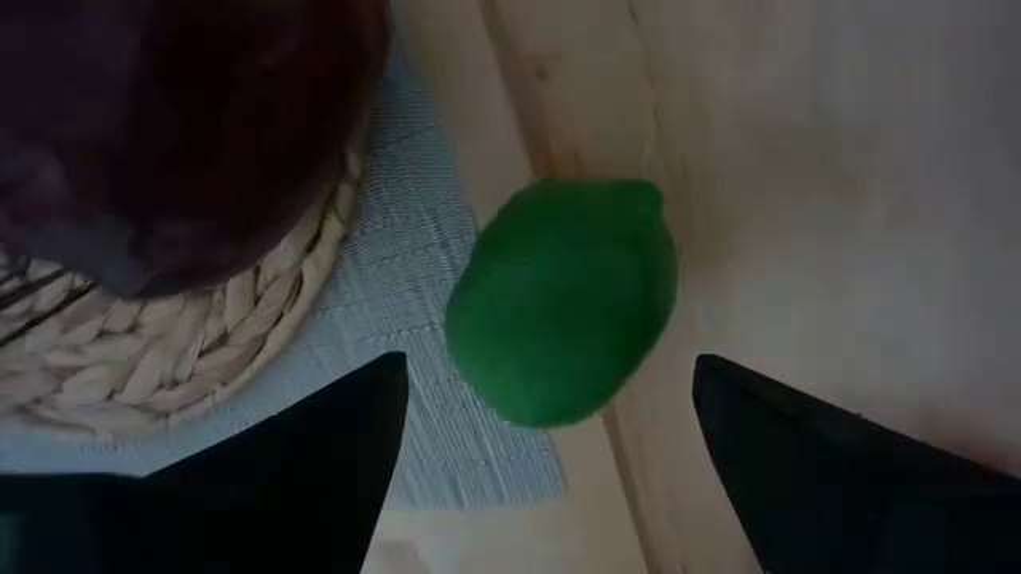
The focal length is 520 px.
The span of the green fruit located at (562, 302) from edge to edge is 47 millimetres.
